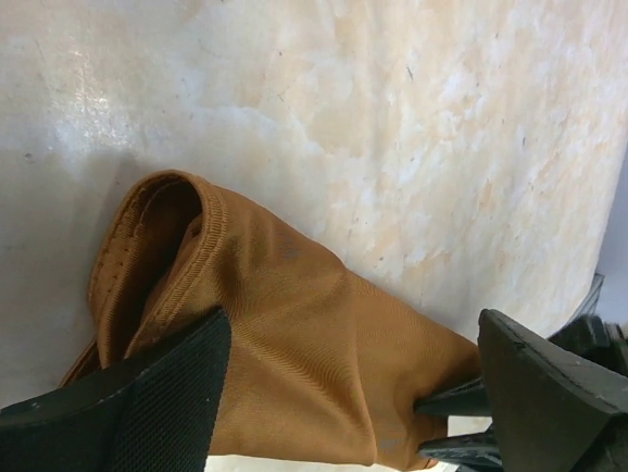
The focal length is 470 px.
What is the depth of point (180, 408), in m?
0.11
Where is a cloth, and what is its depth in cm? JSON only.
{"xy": [340, 354], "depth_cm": 20.2}
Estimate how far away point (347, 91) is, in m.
0.17
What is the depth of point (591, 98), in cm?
42.6
